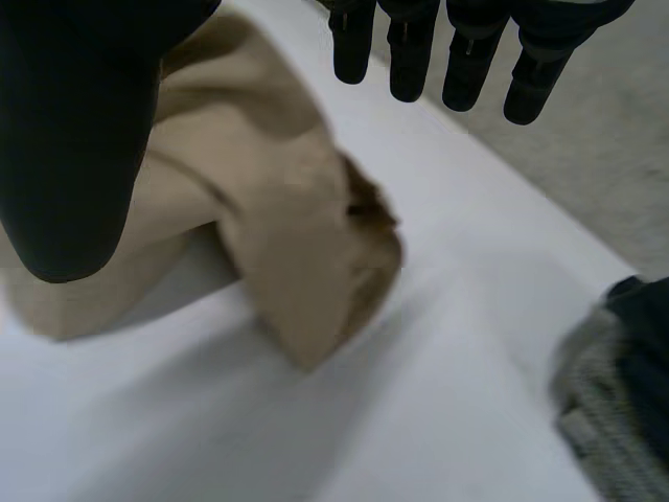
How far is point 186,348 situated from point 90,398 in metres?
0.045

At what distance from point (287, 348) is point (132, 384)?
7.8 cm

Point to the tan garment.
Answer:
(283, 231)

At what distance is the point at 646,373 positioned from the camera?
232 millimetres

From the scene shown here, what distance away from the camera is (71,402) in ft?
0.530

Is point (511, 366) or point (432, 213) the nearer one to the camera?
point (511, 366)

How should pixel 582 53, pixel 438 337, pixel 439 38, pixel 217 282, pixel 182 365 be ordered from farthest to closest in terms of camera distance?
pixel 439 38
pixel 582 53
pixel 438 337
pixel 217 282
pixel 182 365

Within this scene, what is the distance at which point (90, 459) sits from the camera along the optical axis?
0.499ft

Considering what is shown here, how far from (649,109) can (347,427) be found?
1.844ft

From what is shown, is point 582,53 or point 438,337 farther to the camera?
point 582,53

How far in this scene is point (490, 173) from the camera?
0.568m

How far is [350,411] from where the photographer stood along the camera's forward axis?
0.704ft

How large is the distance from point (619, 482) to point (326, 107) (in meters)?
0.406

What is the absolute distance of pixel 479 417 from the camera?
25.0 cm

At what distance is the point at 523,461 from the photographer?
242mm

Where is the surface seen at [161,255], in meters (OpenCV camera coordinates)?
(-0.089, 0.004, 0.215)

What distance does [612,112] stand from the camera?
21.06 inches

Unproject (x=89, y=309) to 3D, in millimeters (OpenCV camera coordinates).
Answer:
(-107, 27, 181)
